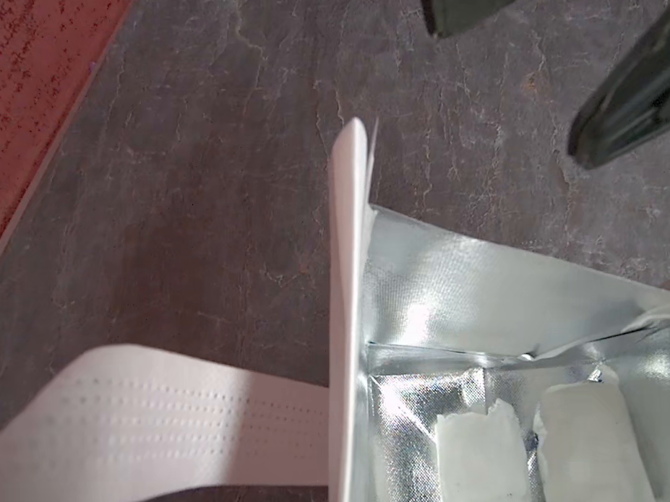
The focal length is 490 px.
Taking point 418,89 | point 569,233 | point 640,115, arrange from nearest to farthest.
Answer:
point 640,115 → point 569,233 → point 418,89

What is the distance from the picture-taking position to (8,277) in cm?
45.8

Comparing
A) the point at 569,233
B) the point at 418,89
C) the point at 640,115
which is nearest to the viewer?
the point at 640,115

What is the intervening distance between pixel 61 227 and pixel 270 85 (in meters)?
0.242

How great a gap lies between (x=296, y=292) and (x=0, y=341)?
0.274 metres

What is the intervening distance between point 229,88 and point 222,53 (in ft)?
0.153

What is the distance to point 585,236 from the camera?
390mm

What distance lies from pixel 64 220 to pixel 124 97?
139 millimetres

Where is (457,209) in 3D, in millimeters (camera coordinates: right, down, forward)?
(104, -31, 417)

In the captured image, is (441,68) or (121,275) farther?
(441,68)

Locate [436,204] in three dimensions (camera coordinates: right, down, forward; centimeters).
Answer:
(8.7, -3.6, 42.1)

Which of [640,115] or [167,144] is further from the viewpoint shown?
[167,144]

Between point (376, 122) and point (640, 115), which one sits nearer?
point (640, 115)

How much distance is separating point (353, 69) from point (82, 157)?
286mm

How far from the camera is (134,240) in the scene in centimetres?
45.3

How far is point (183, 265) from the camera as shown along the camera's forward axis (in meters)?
0.435

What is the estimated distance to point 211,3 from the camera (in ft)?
1.835

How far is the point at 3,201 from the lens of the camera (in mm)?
503

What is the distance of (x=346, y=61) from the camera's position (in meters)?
0.499

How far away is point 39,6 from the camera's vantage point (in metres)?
0.506

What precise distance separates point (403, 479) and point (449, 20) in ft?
0.975

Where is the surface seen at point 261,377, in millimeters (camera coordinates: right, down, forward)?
(-17, 27, 108)

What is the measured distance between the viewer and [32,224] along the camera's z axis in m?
0.478
